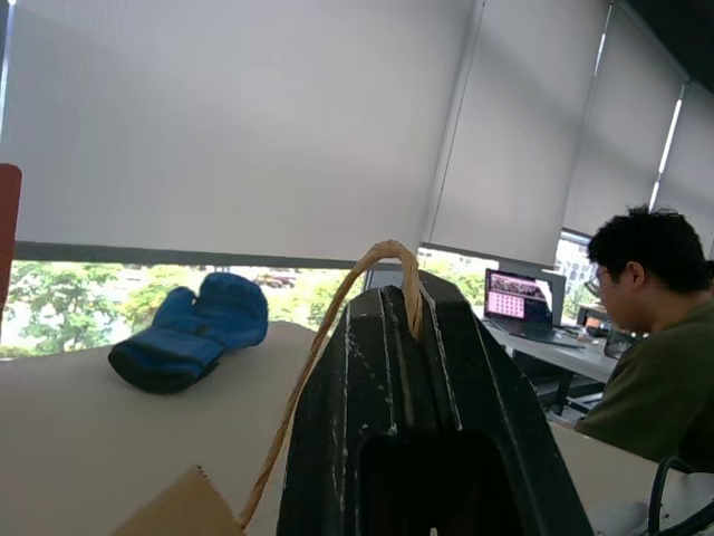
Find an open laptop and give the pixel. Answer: (521, 299)
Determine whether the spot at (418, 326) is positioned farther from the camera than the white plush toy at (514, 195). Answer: Can't see any white plush toy.
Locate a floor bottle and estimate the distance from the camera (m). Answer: No floor bottle in this image.
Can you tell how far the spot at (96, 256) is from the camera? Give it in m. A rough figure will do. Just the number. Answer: 0.76
